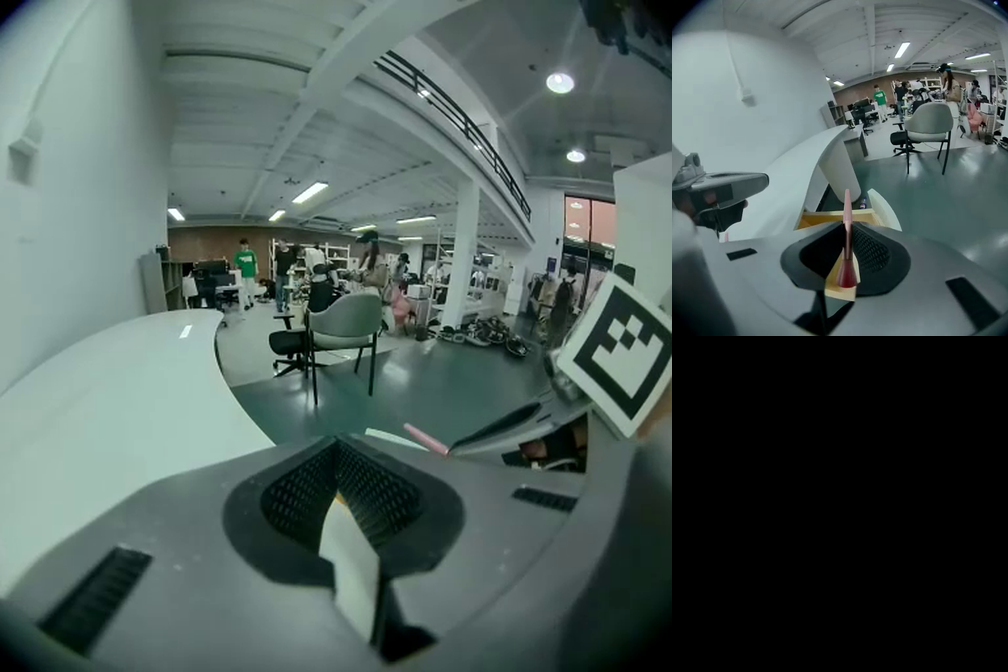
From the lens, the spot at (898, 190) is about 93.5 centimeters away.
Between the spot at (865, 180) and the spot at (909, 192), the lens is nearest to the spot at (909, 192).
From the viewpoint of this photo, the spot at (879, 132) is 321.4 centimeters away.
